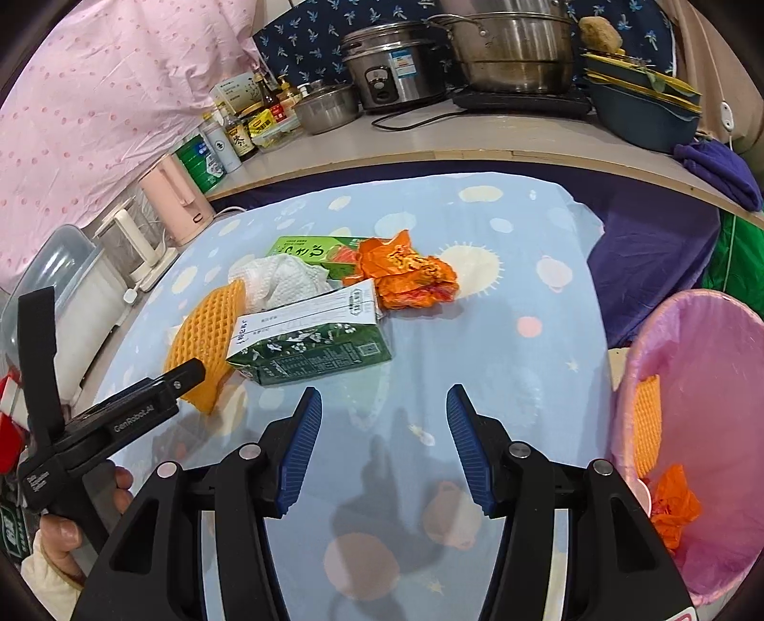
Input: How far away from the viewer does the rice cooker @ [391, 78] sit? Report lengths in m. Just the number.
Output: 0.532
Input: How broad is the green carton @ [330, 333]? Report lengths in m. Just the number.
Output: 0.057
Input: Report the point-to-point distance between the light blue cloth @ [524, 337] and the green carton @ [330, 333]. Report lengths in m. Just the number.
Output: 0.136
